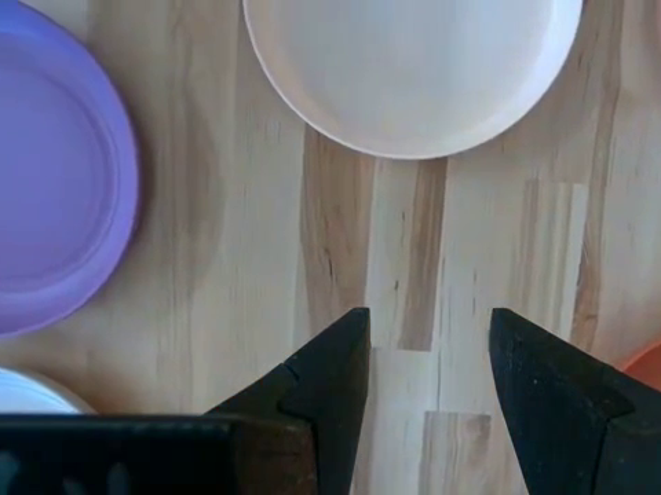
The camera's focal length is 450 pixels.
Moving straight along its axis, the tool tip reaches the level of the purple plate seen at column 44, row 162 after 17.5cm.
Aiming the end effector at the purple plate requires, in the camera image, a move up.
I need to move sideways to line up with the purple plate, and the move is 22.5cm left.
